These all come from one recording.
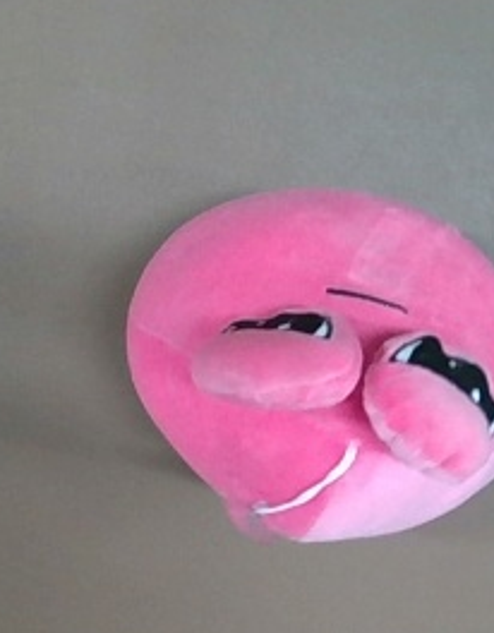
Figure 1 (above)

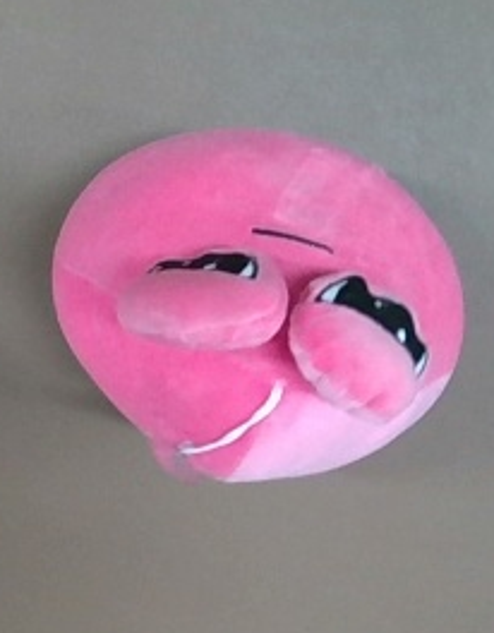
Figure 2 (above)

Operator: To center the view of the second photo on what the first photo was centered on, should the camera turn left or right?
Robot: Left.
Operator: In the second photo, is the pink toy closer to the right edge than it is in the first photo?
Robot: No.
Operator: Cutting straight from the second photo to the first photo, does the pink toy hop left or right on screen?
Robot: Right.
